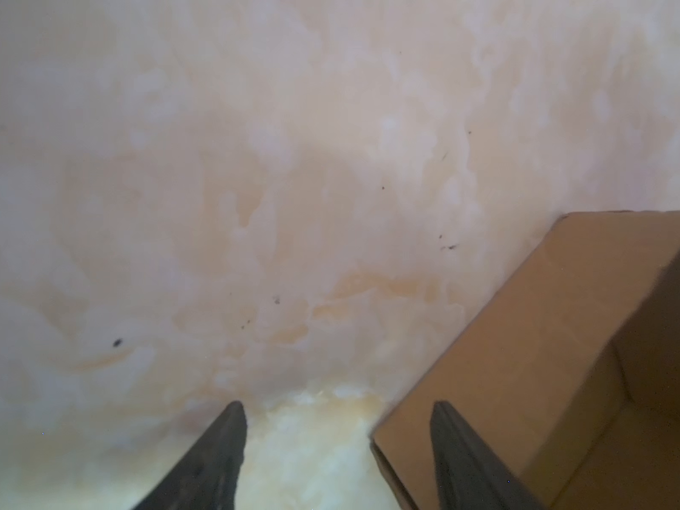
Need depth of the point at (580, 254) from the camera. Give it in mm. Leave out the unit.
131
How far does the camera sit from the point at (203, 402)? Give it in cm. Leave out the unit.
10.0
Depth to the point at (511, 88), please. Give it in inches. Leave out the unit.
5.0
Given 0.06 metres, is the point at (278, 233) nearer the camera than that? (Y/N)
N.
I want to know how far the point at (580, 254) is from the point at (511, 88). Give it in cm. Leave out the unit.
7.7
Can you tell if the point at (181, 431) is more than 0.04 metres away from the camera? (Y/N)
Y.
